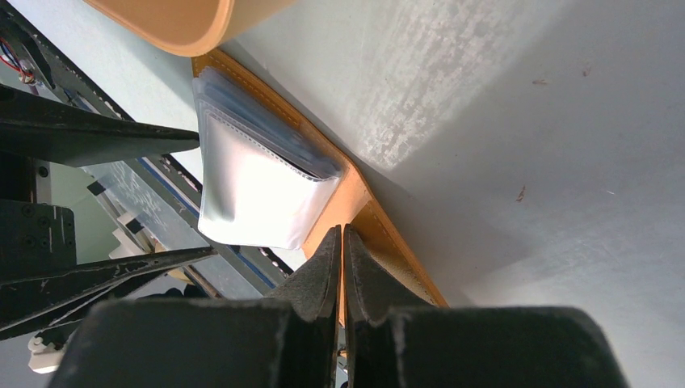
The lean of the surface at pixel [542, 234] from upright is 90 degrees.
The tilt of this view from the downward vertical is 59 degrees.
